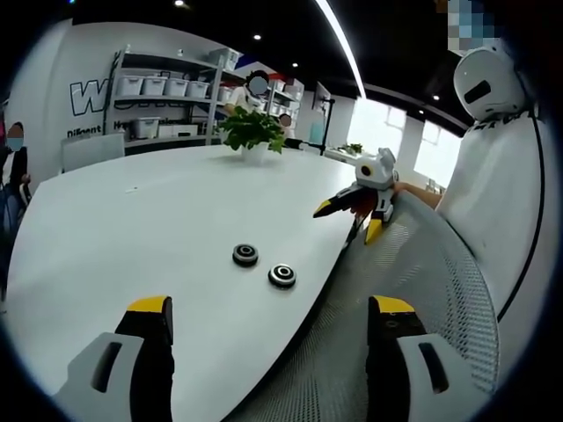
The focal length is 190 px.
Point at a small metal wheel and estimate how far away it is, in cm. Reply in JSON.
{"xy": [244, 254], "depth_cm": 30.1}
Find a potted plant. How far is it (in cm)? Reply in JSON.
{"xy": [255, 131], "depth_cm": 87.6}
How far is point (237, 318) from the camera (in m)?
0.21
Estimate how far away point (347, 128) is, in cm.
489.6
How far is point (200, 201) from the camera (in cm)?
47.8
